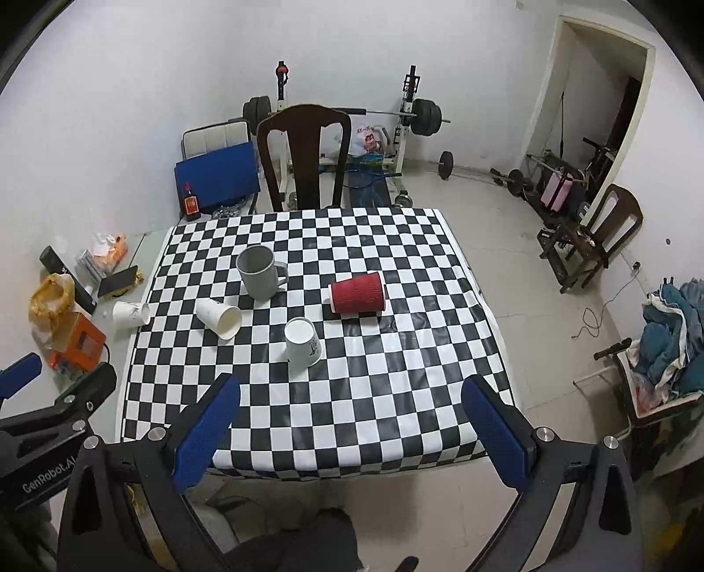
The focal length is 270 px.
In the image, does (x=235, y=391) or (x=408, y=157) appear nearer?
(x=235, y=391)

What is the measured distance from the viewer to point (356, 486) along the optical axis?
0.955m

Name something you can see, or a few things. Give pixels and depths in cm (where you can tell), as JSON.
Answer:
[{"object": "red ribbed paper cup", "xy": [357, 292], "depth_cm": 55.3}, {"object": "plain white paper cup", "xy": [219, 318], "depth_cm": 49.8}, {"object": "grey ceramic mug", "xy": [260, 271]}]

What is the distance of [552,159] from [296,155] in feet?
9.027

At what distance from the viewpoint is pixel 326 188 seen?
216.4 cm

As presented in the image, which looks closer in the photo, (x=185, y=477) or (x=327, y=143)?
(x=185, y=477)

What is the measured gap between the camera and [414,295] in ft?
2.114

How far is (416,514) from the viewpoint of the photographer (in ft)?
2.856

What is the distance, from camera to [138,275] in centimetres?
61.8

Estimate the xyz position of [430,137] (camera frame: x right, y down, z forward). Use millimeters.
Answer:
(799, -1594, 2257)

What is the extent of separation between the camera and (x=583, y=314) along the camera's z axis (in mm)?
1560

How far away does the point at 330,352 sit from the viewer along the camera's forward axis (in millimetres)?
548

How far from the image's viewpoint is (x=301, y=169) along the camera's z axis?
3.781 feet

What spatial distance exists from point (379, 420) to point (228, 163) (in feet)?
4.539

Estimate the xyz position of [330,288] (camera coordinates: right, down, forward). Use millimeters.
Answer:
(-41, -23, 569)

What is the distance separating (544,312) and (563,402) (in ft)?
2.167

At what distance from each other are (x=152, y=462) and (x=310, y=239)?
719 mm

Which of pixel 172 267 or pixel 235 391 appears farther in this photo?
pixel 172 267
